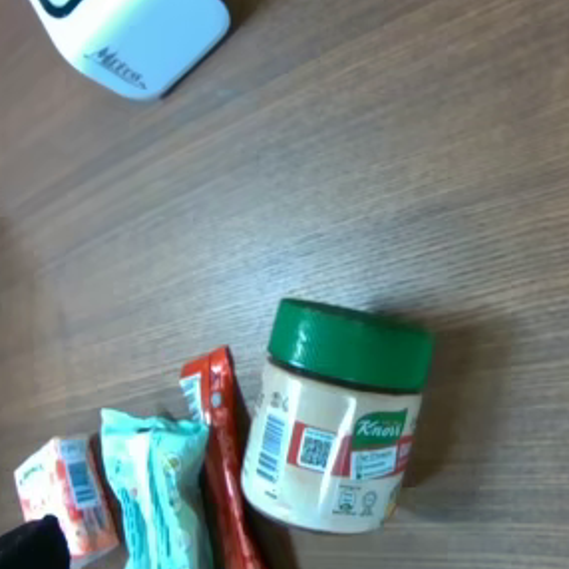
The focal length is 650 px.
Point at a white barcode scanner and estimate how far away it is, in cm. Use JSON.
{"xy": [134, 14], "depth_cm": 33.9}
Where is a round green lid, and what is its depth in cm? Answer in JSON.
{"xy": [351, 347], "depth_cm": 23.9}
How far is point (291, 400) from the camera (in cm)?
24.3
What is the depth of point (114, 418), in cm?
36.3
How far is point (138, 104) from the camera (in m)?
0.411
